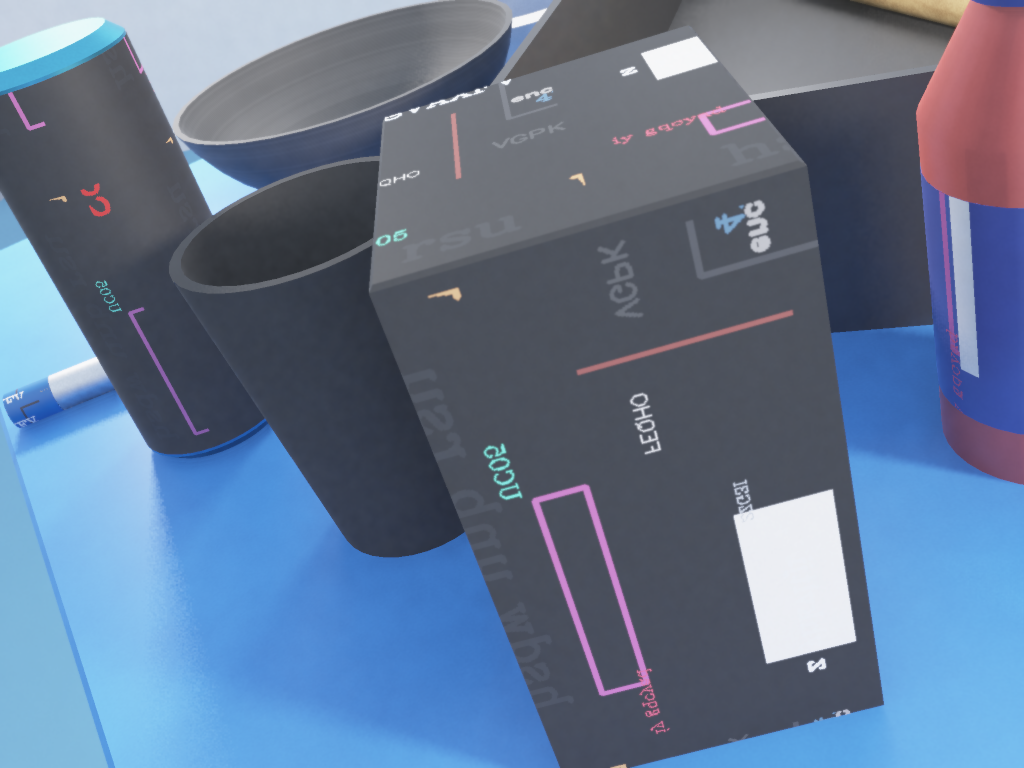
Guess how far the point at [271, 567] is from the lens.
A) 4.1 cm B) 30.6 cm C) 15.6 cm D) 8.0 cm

B) 30.6 cm

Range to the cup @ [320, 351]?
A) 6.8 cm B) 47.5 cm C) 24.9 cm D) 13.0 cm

C) 24.9 cm

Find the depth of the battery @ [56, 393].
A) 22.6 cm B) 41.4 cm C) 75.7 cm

B) 41.4 cm

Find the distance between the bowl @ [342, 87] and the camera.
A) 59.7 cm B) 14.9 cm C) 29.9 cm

A) 59.7 cm

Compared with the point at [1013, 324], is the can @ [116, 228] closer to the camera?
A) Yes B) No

B) No

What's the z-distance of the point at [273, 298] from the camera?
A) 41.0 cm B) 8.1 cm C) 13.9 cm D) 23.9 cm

D) 23.9 cm

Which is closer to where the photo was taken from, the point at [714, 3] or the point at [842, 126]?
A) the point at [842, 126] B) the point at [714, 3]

A) the point at [842, 126]

